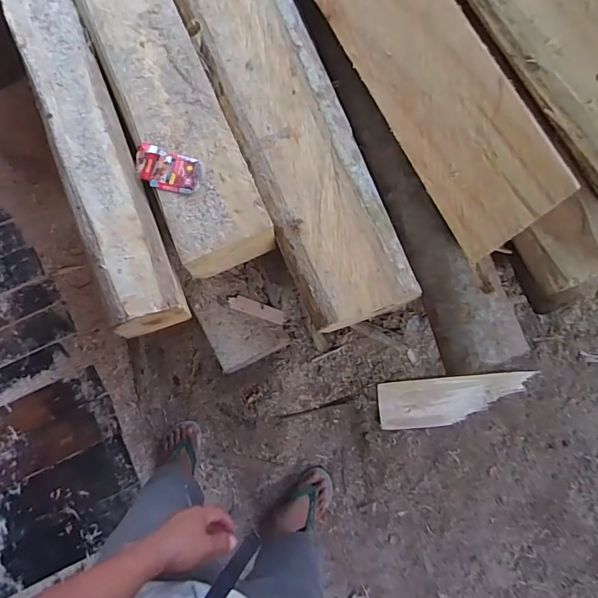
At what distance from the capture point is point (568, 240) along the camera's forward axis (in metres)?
0.855

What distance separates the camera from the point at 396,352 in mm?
1283

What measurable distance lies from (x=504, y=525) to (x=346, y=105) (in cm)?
121.7

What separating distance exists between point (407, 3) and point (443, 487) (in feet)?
3.967

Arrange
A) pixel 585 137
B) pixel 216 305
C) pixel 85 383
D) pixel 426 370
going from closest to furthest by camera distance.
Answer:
pixel 585 137 < pixel 216 305 < pixel 426 370 < pixel 85 383

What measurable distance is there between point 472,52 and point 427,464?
1.060m

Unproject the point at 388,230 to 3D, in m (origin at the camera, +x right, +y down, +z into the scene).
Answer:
(0.178, -0.135, 0.876)

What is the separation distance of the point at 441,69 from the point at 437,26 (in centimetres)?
7.3

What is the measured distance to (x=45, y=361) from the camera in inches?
57.78

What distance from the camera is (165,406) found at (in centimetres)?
143.5

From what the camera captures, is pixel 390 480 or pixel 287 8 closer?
pixel 287 8

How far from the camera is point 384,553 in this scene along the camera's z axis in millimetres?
1293

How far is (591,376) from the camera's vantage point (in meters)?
1.242

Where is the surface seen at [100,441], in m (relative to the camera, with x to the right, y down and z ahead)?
(-0.631, 0.456, 1.403)

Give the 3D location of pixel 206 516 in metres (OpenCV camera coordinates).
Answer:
(-0.134, 0.314, 0.635)

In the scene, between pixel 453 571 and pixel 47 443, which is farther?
pixel 47 443

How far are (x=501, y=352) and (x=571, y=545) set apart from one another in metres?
0.741

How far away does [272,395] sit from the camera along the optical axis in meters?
1.365

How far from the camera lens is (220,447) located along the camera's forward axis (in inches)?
55.77

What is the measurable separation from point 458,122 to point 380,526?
112.1 centimetres

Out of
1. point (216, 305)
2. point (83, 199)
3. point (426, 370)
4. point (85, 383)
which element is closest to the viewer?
point (83, 199)

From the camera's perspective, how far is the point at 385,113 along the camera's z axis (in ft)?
2.806

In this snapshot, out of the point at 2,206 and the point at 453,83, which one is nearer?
the point at 453,83
